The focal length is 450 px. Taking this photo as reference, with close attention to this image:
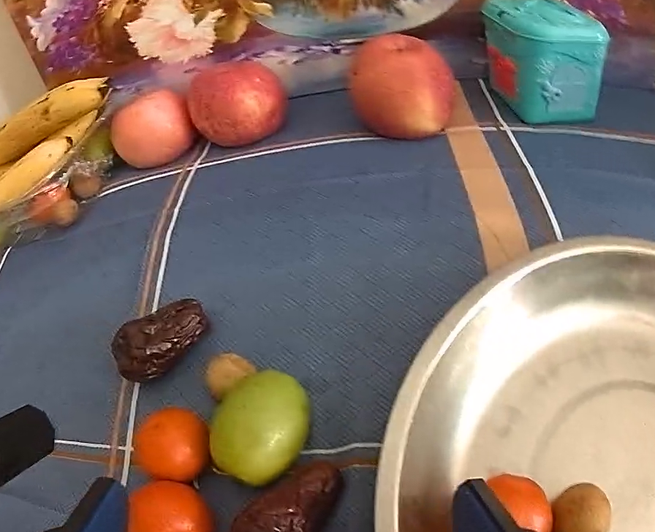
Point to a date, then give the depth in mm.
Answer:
[286,520], 145 mm

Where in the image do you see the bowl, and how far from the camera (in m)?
[610, 270], 0.189 m

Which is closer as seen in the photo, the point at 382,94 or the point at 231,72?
the point at 382,94

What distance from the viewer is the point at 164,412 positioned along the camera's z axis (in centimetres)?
18.4

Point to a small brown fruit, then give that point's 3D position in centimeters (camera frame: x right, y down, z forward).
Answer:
(228,370), at (-4.6, 4.8, 19.9)

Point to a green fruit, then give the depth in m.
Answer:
(262, 426), 0.167 m

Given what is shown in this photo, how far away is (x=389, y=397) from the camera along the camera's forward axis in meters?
0.192

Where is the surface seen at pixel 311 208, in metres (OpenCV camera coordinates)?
(-0.009, -0.036, 0.277)

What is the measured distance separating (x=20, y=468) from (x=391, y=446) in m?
0.128

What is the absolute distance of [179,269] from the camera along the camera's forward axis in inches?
10.72

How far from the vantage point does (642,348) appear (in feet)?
0.599

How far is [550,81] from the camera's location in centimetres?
27.6

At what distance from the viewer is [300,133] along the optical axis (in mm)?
343

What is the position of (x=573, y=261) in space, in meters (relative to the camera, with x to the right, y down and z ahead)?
(0.115, -0.008, 0.189)

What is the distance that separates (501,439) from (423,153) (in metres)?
0.192

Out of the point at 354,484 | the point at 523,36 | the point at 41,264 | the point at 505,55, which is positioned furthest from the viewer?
the point at 41,264

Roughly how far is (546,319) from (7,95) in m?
0.607

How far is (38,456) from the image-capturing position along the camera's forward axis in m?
0.114

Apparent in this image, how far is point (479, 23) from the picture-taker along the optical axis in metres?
0.329

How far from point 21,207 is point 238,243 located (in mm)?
210

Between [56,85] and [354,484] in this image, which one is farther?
[56,85]
